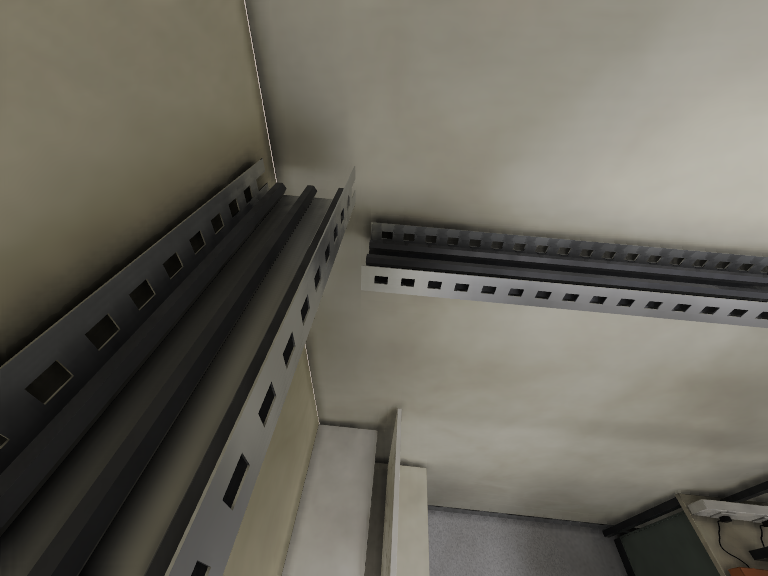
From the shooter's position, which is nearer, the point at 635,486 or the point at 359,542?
the point at 359,542

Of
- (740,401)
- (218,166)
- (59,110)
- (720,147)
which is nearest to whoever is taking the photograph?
(59,110)

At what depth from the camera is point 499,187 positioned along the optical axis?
738 mm

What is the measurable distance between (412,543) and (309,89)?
2.016m

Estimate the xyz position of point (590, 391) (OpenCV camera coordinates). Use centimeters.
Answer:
(85.8, 43.0, 124.7)

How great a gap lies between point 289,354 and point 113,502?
0.177 meters

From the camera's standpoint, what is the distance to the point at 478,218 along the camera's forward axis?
79.4 centimetres

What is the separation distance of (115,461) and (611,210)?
3.258 ft

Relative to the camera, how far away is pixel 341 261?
0.919m

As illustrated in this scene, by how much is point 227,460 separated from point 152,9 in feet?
1.680

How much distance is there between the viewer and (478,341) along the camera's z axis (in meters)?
1.103

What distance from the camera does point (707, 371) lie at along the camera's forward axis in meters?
1.111

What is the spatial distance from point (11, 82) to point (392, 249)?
2.130 ft

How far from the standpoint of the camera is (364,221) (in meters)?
0.826

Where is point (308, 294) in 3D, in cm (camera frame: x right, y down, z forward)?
(-9.1, 0.8, 36.4)

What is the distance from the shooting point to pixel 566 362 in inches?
44.91

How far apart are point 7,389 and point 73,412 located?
0.151ft

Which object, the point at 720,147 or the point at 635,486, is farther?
the point at 635,486

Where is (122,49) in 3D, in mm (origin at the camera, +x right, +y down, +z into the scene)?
(-288, -263, 331)

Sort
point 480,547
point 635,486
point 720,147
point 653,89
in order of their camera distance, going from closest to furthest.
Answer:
point 653,89, point 720,147, point 635,486, point 480,547

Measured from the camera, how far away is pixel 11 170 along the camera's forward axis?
9.69 inches

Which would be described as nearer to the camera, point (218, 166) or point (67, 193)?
point (67, 193)

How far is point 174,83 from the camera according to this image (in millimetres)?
408
